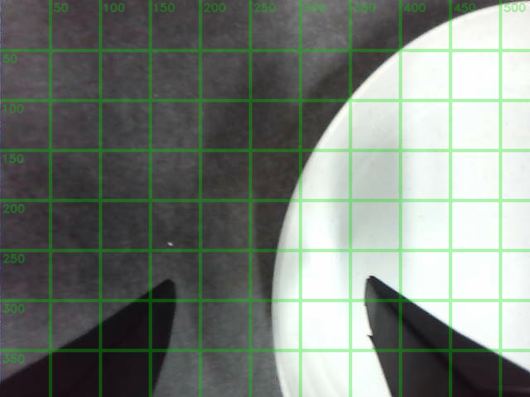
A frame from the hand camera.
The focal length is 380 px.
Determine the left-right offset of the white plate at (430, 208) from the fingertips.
right by 6.0 centimetres
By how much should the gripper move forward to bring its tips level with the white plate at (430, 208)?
2.9 centimetres
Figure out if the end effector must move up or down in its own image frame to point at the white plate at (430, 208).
up
